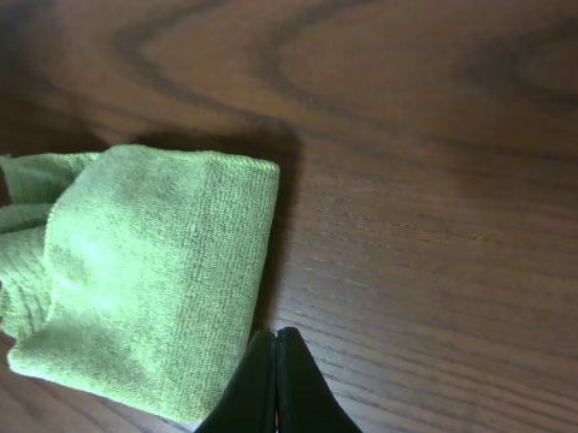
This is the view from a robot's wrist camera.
Seen from the camera, the cloth located at (141, 277) lies at a depth of 7.2 inches.
The distance from the camera to the surface at (307, 213) comes out to 7.8 inches.
The surface at (304, 242) lies at roughly 7.8 inches from the camera.
Measured from the camera, the surface at (577, 82) is 6.5 inches away.
